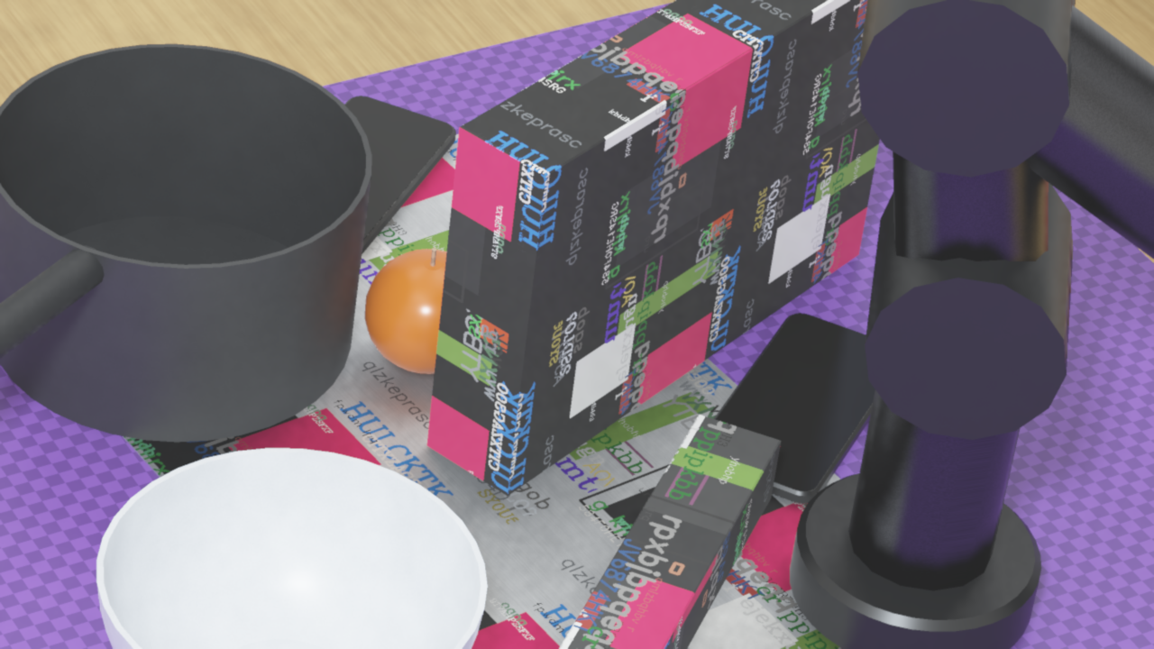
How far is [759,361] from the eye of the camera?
2.11 m

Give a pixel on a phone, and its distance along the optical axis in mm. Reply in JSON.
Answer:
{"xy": [805, 401], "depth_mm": 2091}

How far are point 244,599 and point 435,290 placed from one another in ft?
0.73

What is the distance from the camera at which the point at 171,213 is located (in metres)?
2.17

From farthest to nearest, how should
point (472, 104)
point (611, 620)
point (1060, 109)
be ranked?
point (472, 104) > point (611, 620) > point (1060, 109)

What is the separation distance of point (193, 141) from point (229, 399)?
0.626 feet

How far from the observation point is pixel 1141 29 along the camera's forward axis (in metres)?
3.87

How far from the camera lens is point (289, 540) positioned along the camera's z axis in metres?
1.92

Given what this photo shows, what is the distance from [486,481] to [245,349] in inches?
5.60

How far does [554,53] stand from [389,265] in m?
0.32

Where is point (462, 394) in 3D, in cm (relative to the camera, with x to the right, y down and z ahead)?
(-5.8, 3.6, 200.4)

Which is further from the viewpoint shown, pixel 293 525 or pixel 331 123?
pixel 331 123

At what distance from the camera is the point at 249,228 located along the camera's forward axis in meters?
2.17

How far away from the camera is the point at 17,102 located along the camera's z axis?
2.06 m

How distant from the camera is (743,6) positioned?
6.654 ft

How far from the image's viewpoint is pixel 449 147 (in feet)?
7.39

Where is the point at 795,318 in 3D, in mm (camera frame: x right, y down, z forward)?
(120, -3, 2148)
